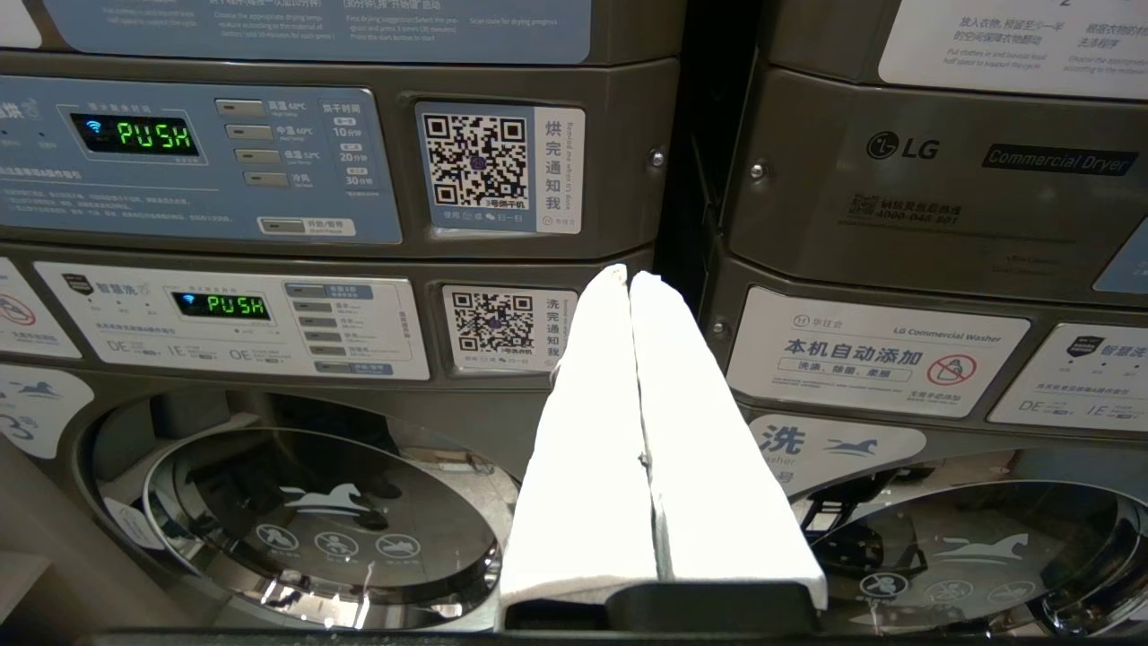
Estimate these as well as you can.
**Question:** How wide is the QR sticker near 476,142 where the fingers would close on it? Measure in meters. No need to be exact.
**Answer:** About 0.06 m across.

